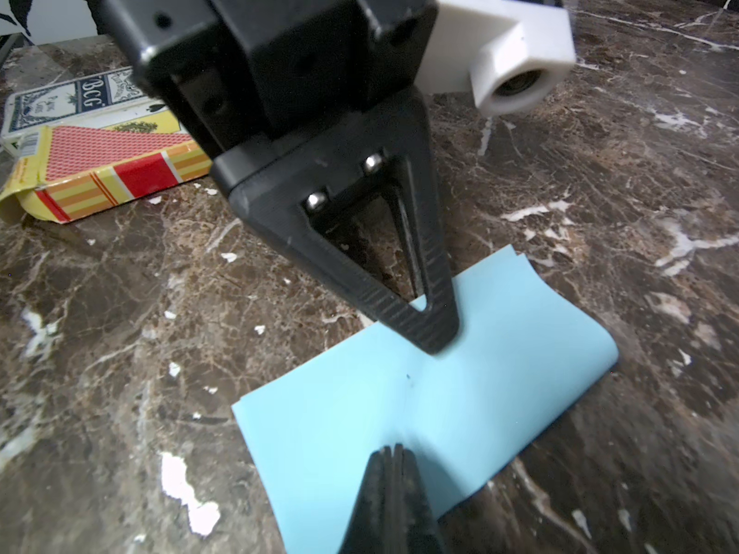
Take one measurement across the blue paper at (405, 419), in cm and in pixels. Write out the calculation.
Real size ≈ 13.0 cm
Edge pixels: (269, 497), (587, 316)
Size in the image = √((587 − 269)² + (497 − 316)²) = 366 px
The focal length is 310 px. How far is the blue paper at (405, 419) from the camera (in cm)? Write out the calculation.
Distance from the camera = focal length × real size ÷ size in the image = 310 × 13.0 ÷ 366 = 11.0 cm
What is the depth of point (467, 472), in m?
0.10
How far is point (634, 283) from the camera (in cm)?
14.0
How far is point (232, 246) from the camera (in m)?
0.16
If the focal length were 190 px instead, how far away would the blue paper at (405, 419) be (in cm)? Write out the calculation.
Distance from the camera = focal length × real size ÷ size in the image = 190 × 13.0 ÷ 366 = 6.7 cm
